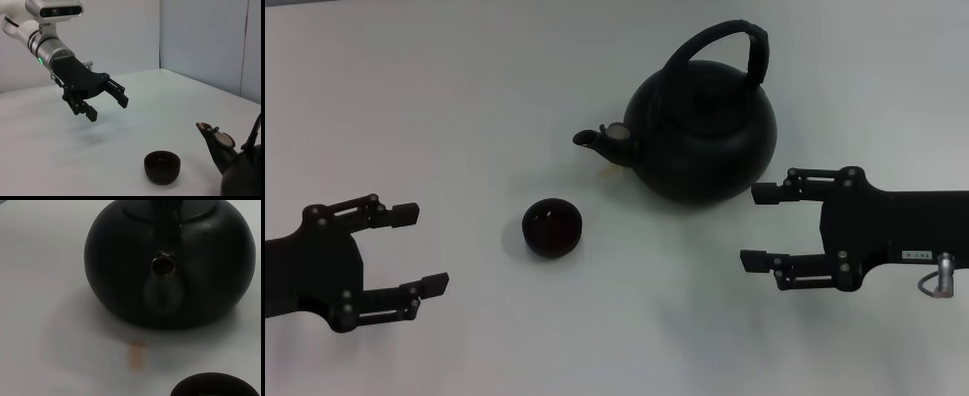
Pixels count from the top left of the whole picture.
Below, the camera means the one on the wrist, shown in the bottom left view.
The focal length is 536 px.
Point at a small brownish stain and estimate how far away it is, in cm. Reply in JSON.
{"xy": [135, 355], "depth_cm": 38.2}
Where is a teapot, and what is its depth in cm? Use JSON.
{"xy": [171, 266], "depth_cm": 36.2}
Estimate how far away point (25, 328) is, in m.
0.42
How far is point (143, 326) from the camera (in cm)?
41.2
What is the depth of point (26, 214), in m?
0.64
